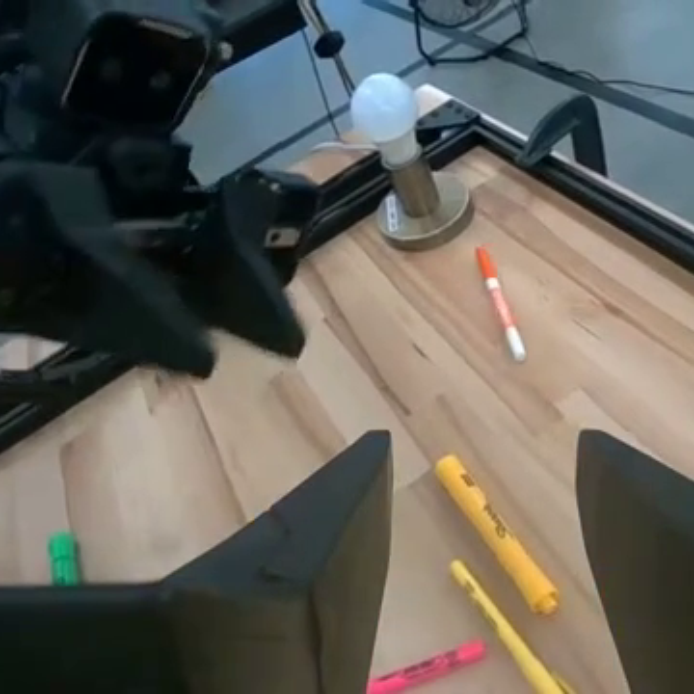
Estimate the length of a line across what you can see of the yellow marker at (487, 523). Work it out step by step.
True size ≈ 12.2 cm
Edges: (439, 459), (553, 611)
Size in the image = √((553 - 439)² + (611 - 459)²) = 190 px
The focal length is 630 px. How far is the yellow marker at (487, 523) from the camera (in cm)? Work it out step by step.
Depth = focal length · true size / size in the image = 630 · 12.2 / 190 = 40.5 cm
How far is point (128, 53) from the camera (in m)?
0.212
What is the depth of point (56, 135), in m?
0.215
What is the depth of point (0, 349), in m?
0.713
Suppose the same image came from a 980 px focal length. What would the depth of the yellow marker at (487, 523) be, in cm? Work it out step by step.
Depth = focal length · true size / size in the image = 980 · 12.2 / 190 = 62.9 cm
